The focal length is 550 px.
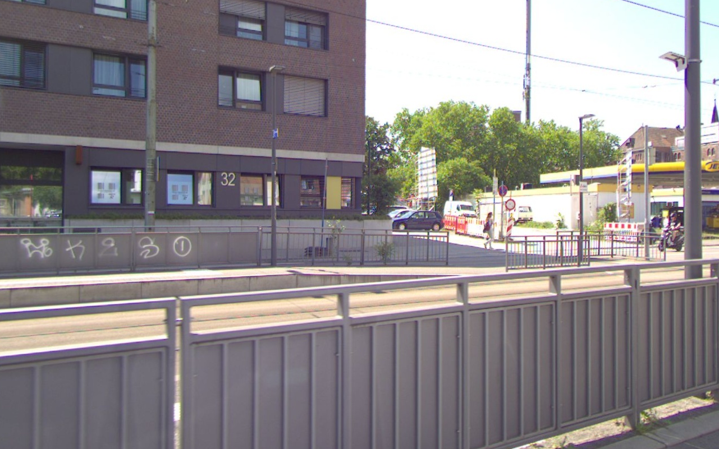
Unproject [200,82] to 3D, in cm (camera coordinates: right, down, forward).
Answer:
(-636, -548, 2187)

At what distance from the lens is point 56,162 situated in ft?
70.1

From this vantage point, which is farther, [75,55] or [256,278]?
[75,55]

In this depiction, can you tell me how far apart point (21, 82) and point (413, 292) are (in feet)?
55.0

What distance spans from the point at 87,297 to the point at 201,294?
1871 millimetres

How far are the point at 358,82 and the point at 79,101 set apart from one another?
11690 millimetres

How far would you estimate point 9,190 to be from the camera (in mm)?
20677

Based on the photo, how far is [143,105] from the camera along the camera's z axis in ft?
58.5

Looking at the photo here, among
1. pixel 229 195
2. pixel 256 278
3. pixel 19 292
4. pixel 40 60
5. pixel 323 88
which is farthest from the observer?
pixel 323 88

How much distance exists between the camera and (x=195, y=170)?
73.0 ft

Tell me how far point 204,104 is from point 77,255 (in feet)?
38.6

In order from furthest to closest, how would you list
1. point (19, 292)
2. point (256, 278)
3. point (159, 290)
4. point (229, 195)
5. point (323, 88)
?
point (323, 88) > point (229, 195) > point (256, 278) > point (159, 290) > point (19, 292)

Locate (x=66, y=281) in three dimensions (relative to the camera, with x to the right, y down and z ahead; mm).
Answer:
(-4955, 914, 9348)

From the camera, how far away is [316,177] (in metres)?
24.7

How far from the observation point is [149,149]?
18.0 meters

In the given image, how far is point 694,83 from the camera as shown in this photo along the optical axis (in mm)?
3868

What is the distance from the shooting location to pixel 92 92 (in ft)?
65.6

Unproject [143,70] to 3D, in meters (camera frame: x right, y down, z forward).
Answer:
(-7.05, -4.82, 17.82)

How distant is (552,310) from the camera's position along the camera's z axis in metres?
8.72

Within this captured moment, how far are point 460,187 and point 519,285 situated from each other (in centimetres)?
6201

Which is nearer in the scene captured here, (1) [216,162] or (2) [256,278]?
(2) [256,278]

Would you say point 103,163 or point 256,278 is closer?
point 256,278

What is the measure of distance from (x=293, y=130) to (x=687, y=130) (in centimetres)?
2086
